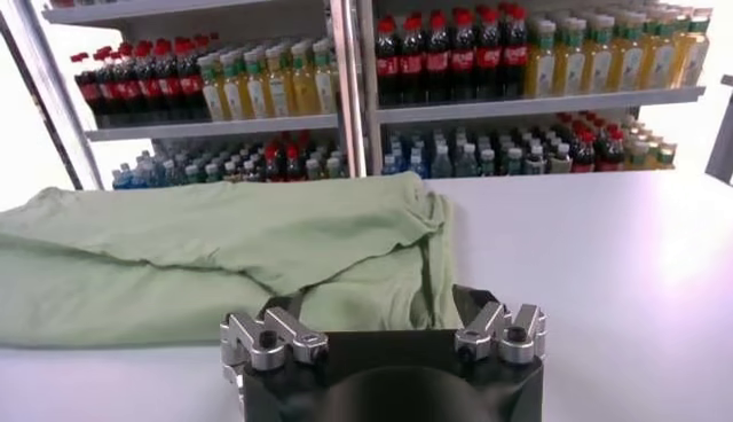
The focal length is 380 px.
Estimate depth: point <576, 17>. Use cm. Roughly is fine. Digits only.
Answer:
106
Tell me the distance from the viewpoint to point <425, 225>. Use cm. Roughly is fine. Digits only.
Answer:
36
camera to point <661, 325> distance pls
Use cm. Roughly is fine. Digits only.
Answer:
23
